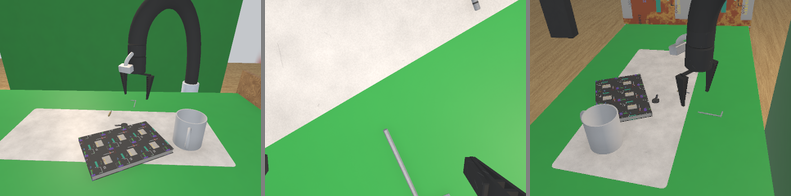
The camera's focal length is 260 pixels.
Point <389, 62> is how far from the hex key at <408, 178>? approximately 8.5cm
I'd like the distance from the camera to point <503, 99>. approximately 18.2cm
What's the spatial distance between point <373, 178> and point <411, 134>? approximately 4.3cm
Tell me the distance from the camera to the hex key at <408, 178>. approximately 18.9cm
